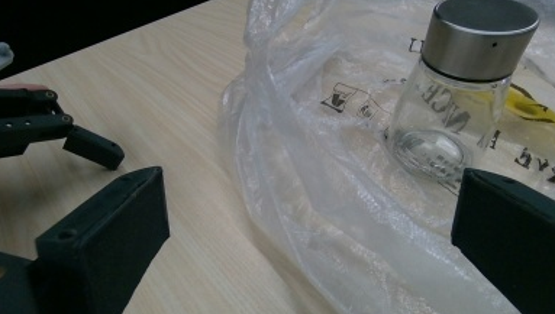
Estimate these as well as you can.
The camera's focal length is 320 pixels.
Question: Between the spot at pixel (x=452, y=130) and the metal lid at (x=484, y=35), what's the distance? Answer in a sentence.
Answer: The metal lid at (x=484, y=35) lies at a distance from the spot at pixel (x=452, y=130) of about 62 millimetres.

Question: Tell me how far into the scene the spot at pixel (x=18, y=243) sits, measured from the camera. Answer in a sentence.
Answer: The spot at pixel (x=18, y=243) appears at a camera distance of 217 millimetres.

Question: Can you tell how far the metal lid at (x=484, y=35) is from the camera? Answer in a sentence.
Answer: Measured from the camera, the metal lid at (x=484, y=35) is 152 millimetres away.

